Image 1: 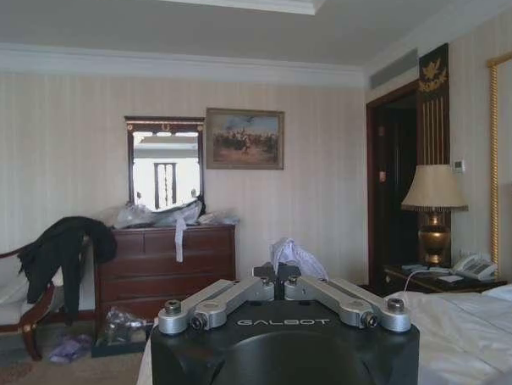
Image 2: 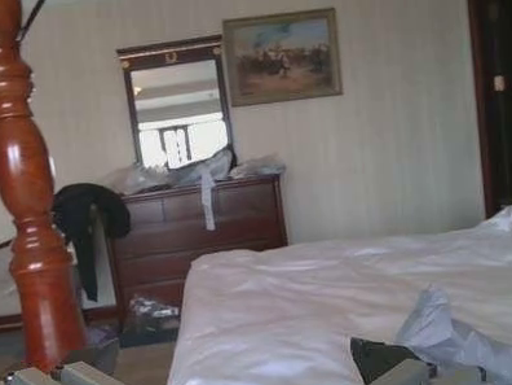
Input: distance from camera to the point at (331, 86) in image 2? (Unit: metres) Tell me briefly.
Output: The depth of the point at (331, 86) in image 2 is 3.84m.
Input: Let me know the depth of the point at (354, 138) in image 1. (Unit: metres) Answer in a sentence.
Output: The distance between the camera and the point at (354, 138) in image 1 comes out to 3.72m.
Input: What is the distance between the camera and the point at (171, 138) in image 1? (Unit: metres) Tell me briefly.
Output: The point at (171, 138) in image 1 sits 3.25m from the camera.
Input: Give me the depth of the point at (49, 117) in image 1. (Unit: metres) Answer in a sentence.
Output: The point at (49, 117) in image 1 lies at roughly 3.07m from the camera.
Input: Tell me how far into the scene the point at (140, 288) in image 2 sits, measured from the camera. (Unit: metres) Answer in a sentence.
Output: The point at (140, 288) in image 2 lies at roughly 3.25m from the camera.
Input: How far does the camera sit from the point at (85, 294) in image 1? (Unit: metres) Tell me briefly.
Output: The point at (85, 294) in image 1 sits 2.94m from the camera.
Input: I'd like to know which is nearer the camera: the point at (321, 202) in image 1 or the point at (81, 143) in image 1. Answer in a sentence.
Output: Looking at the point at (321, 202) in image 1 and the point at (81, 143) in image 1, what sits nearer the lens is the point at (81, 143) in image 1.
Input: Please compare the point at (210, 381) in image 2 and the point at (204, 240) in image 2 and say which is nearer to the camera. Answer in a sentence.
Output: Checking the point at (210, 381) in image 2 against the point at (204, 240) in image 2, the one with less depth is the point at (210, 381) in image 2.
